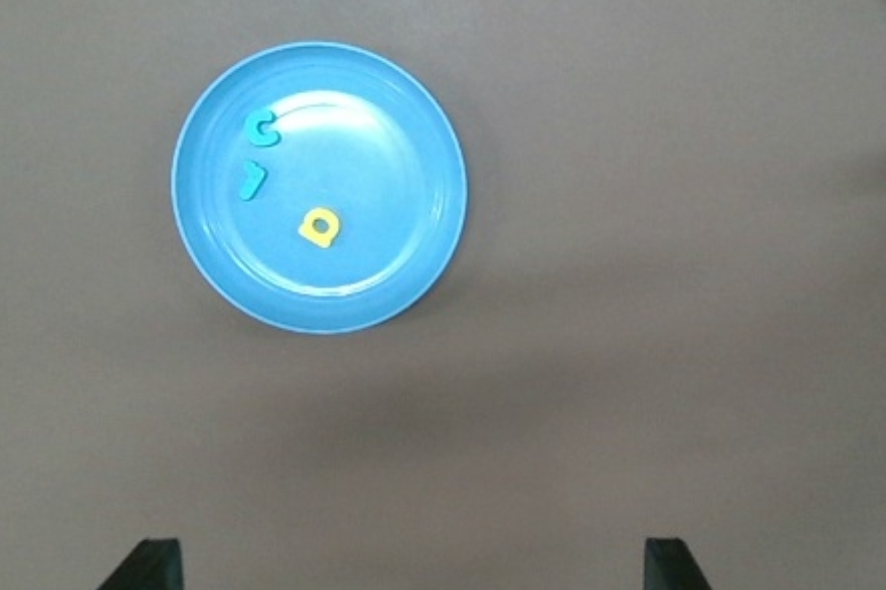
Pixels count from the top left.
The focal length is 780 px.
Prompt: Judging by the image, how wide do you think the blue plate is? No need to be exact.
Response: 8 inches.

